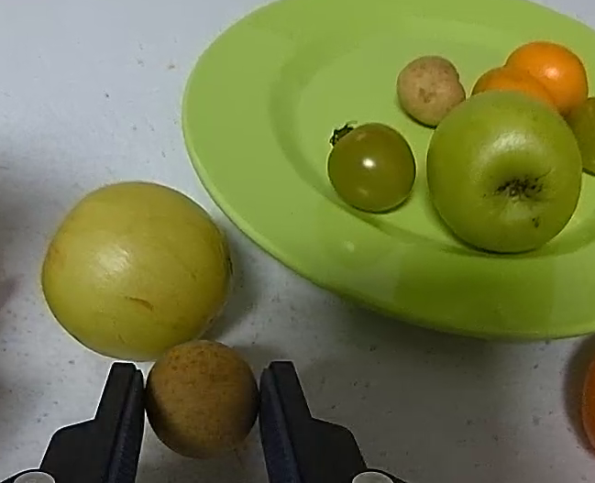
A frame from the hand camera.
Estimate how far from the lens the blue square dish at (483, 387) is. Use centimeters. no blue square dish visible
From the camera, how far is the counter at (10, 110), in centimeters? ~24.6 cm
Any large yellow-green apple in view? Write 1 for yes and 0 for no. 1
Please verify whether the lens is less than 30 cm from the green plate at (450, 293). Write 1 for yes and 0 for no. 1
